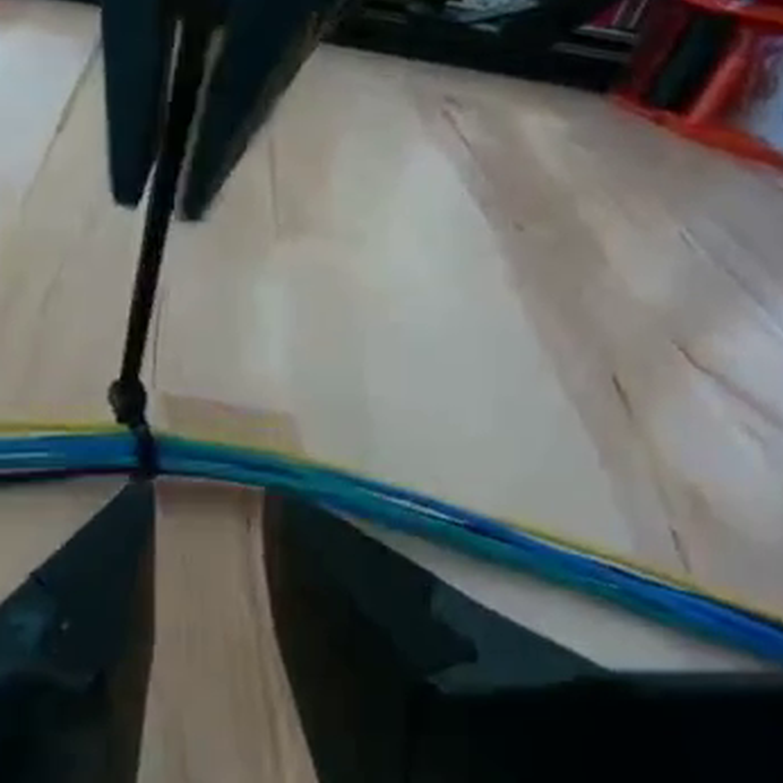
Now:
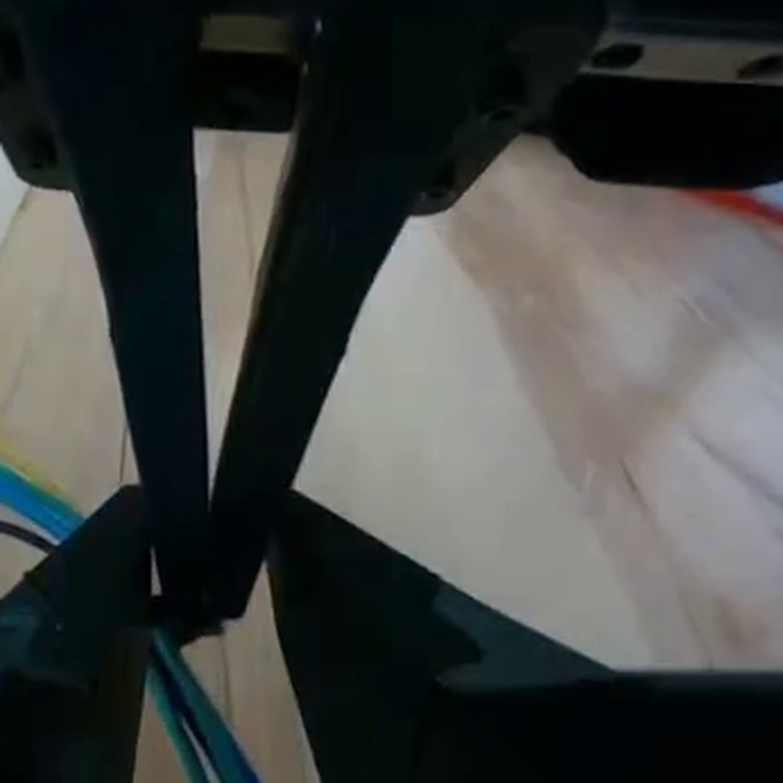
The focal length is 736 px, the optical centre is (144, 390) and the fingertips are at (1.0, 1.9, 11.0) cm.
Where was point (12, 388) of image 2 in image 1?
[50, 290]
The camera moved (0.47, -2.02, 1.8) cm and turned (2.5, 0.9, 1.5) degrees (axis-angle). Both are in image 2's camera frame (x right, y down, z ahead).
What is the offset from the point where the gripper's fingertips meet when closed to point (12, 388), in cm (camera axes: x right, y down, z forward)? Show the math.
Same point in image 1: (50, 290)
Lens distortion: small
With the camera's turn undone = (50, 290) rotated by (-2.5, -0.9, -1.5) degrees = (37, 325)
Disparity in y = 325 − 388 = -63 px
Pixels from centre = 325 − 390 = -65 px
Depth = (focal length × move down − pixels from centre × move ahead) ÷ disparity = (736 × (-2.02) − (-65) × 1.8) ÷ (-63) = (-1486.72 − (-117)) ÷ (-63) = -1369.72 ÷ (-63) = 21.7 cm
Right of the camera = (x − centre x) × depth ÷ focal length = (12 − 144) × 21.7 ÷ 736 = -3.9 cm
Down from the camera = (y − centre y) × depth ÷ focal length = (388 − 390) × 21.7 ÷ 736 = -0.1 cm
From the fingertips = (right, down, depth) − fingertips = (-3.9, -0.1, 21.7) − (1.0, 1.9, 11.0) = (-4.9, -2.0, 10.7) cm
Between the fingers? no
